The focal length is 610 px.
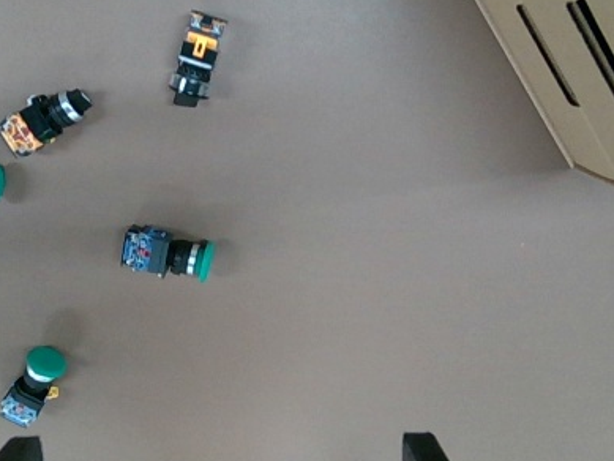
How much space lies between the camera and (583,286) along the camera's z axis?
1.974 feet

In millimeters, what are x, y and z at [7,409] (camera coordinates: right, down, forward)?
(-292, 174, 574)

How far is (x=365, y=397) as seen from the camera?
0.62 m

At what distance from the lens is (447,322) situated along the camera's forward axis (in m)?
0.60

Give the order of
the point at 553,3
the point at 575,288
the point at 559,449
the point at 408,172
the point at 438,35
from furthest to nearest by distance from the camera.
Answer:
the point at 559,449
the point at 575,288
the point at 408,172
the point at 438,35
the point at 553,3

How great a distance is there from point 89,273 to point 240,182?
170 mm

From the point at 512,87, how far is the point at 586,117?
92mm

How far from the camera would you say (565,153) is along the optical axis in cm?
55.4

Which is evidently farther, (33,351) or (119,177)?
(33,351)

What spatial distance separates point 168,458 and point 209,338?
14.9 cm

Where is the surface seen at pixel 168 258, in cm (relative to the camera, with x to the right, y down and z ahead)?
(-12.4, 2.5, 53.9)

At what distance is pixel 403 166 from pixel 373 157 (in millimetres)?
29

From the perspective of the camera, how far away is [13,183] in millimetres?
534

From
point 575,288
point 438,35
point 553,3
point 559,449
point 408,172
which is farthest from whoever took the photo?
point 559,449

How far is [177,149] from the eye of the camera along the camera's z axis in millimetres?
534

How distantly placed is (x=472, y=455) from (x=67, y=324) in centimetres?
43.8

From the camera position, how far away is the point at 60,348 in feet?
1.93

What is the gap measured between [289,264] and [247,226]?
5.4cm

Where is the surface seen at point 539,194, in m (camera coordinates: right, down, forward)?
(0.210, -0.032, 0.570)

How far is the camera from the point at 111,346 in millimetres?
591

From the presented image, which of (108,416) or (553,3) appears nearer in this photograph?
(553,3)

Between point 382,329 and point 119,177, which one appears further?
point 382,329

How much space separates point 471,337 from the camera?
61.1 centimetres
